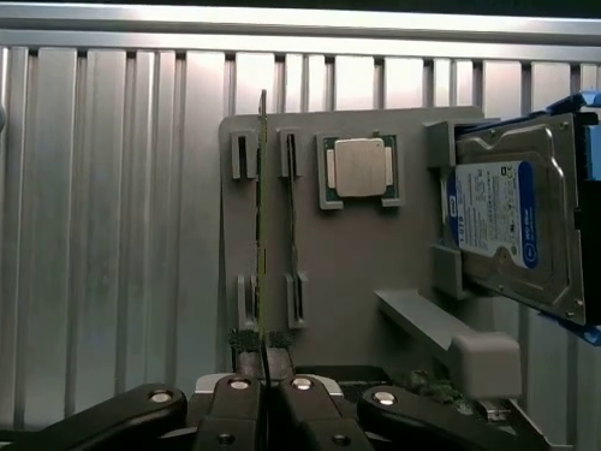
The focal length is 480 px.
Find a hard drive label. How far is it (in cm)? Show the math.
Location: (491, 195)
Endpoints: (490, 162), (493, 257)
Size in pixels = √((493 - 490)² + (257 - 162)²) = 95 px
True size ≈ 5.9 cm
Distance = focal length × true size / size in pixels = 480 × 5.9 / 95 = 29.8 cm
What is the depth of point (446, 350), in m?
0.247
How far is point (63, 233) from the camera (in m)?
0.373
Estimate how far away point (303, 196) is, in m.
0.367
